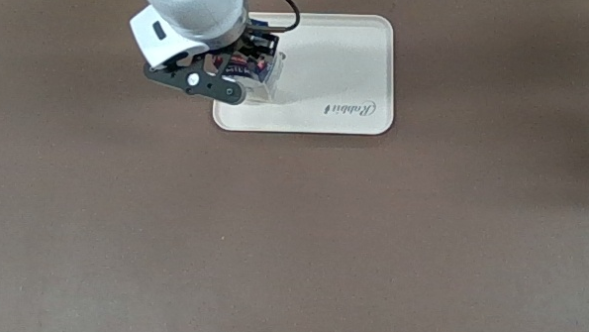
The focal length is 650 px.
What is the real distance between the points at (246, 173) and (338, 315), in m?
0.267
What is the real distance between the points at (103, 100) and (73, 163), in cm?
11.7
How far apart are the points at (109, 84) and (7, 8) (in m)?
0.252
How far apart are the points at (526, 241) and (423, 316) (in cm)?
20.3
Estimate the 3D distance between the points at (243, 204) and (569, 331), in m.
0.537
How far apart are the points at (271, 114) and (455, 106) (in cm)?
31.3
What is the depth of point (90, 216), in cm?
106.0
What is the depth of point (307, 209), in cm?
106.0
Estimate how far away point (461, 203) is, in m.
1.056
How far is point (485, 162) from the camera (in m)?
1.075
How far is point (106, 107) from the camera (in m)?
1.130
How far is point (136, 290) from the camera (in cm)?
101.6
